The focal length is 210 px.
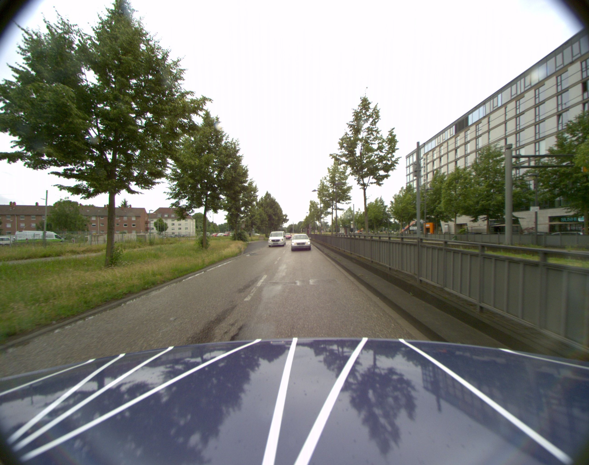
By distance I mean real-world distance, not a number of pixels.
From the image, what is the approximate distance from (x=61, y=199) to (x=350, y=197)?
8203 centimetres

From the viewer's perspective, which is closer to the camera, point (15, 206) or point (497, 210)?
point (497, 210)

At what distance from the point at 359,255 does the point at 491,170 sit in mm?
30656

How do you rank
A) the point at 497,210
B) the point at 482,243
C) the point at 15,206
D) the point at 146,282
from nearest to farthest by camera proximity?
the point at 146,282 → the point at 482,243 → the point at 497,210 → the point at 15,206

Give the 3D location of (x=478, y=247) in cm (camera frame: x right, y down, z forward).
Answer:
(1243, 83, 1408)

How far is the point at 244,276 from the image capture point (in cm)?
843

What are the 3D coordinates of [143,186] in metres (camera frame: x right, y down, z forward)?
(-8.20, -2.59, 11.14)

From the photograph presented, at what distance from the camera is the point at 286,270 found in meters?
9.16

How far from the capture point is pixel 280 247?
942 inches

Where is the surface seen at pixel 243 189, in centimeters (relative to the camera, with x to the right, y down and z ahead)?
(-490, -421, 1929)

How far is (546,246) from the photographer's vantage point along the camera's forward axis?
1250cm

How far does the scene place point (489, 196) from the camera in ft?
89.3

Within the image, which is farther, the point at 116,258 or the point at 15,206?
the point at 15,206

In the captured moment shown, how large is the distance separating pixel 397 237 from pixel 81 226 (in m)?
85.4

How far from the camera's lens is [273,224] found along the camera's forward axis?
63488 mm

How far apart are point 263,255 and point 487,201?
29.2 m

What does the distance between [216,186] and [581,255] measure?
22766mm

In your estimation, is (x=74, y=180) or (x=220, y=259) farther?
(x=220, y=259)

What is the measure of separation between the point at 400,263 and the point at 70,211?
8793 cm

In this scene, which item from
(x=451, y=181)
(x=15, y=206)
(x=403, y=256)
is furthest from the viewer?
(x=15, y=206)

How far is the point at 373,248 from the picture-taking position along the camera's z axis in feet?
22.4

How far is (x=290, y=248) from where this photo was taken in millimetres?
21878

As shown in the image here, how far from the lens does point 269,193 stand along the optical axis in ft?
194
